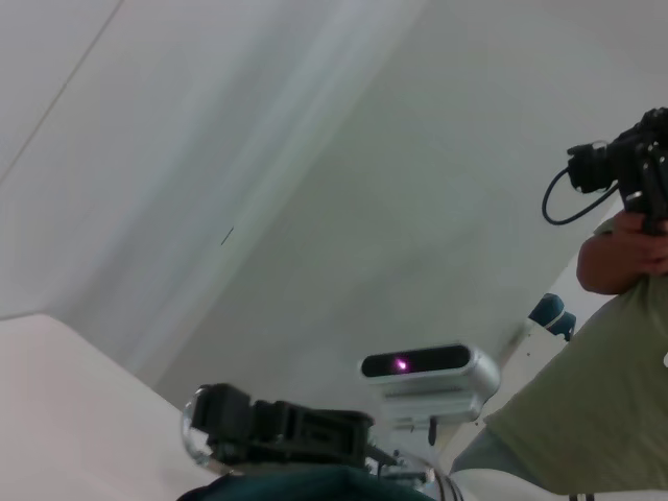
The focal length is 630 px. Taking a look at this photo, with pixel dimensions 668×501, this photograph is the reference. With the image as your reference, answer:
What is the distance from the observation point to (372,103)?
1554 mm

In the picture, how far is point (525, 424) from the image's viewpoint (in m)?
0.917

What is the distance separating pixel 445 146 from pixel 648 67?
51.8cm

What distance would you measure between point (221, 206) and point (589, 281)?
1.939ft

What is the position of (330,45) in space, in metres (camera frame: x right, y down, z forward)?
(0.005, -0.335, 1.027)

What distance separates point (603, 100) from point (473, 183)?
36.6 cm

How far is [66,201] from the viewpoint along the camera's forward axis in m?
0.615

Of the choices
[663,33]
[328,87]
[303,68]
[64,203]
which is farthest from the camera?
[663,33]

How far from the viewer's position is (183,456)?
66.4 centimetres

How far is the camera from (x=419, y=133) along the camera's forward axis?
1566mm

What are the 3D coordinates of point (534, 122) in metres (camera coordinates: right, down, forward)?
(0.507, -0.320, 1.565)

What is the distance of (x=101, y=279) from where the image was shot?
2.715ft

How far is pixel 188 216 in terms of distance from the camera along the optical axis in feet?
3.169

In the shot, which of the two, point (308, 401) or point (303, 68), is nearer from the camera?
point (303, 68)

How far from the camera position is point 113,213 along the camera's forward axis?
72.3 centimetres

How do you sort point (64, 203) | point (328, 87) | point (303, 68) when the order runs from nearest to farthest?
1. point (64, 203)
2. point (303, 68)
3. point (328, 87)

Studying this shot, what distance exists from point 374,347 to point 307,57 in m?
0.852

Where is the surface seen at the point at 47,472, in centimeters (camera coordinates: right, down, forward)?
(-22.1, 17.3, 50.6)

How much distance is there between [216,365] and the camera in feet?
5.251

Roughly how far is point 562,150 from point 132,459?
1.316 m

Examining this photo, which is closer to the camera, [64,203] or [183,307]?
[64,203]

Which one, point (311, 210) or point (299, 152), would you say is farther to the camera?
point (311, 210)

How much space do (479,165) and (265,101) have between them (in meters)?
0.802
